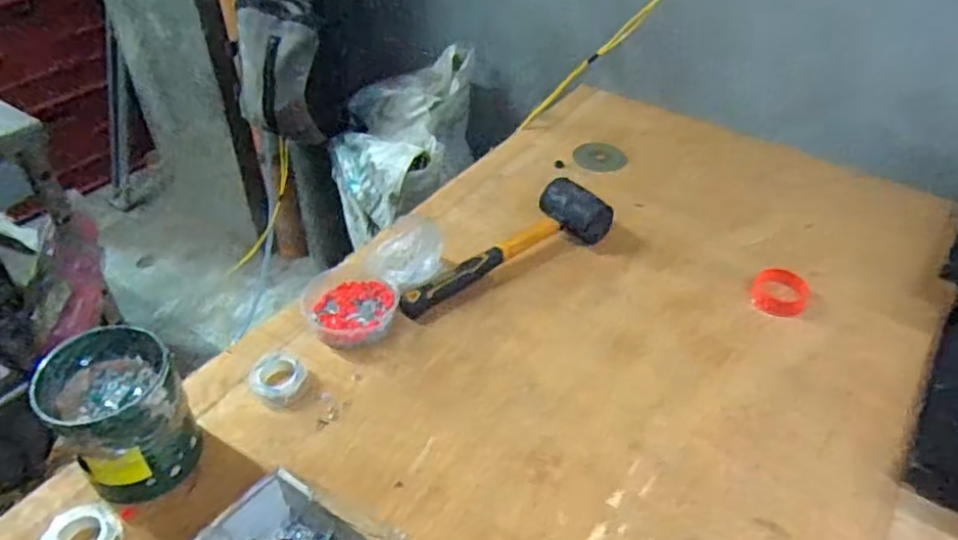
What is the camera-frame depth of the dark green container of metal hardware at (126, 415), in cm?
63.6
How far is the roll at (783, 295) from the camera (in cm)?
85.9
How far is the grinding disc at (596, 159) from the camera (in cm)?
113.2
